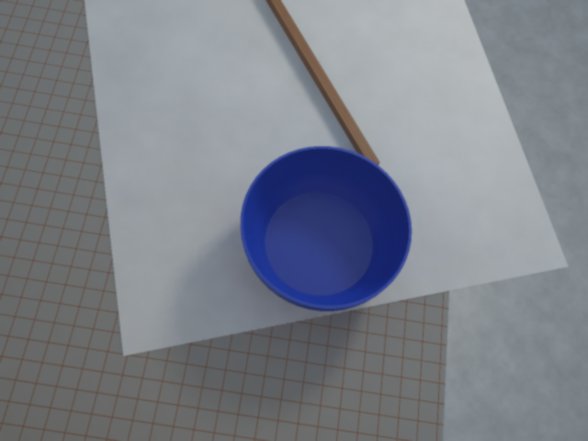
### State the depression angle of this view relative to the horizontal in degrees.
69

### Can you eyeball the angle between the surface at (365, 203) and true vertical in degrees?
38

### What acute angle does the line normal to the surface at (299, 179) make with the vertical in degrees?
57

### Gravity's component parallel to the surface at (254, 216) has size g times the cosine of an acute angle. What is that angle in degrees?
26

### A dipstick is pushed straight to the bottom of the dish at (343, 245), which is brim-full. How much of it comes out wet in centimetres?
5

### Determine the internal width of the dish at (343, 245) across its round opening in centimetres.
14

